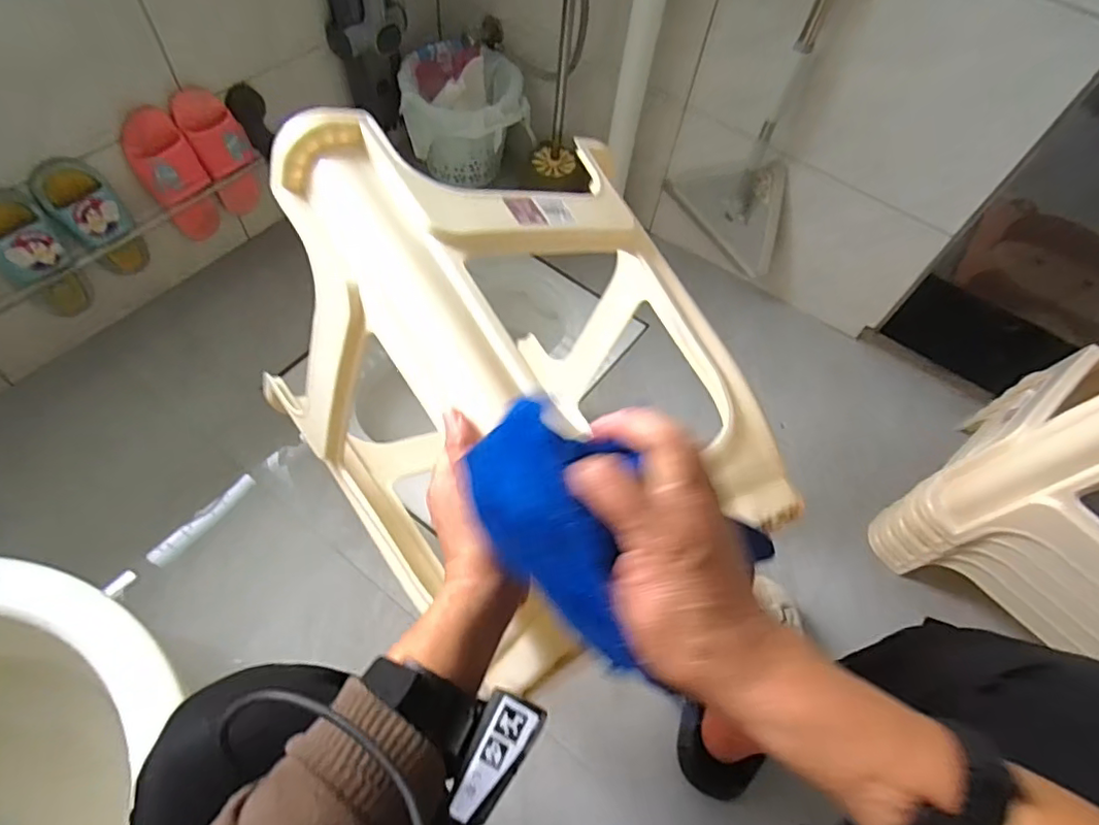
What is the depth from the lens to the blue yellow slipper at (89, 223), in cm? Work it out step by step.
Edge pixels: (41, 162), (147, 265)
Actual span across the view ≈ 22.6 cm
Span in pixels = √((147 − 41)² + (265 − 162)²) = 148 px
Focal length ≈ 580 px
Distance = focal length × actual span ÷ span in pixels = 580 × 22.6 ÷ 148 = 88.6 cm
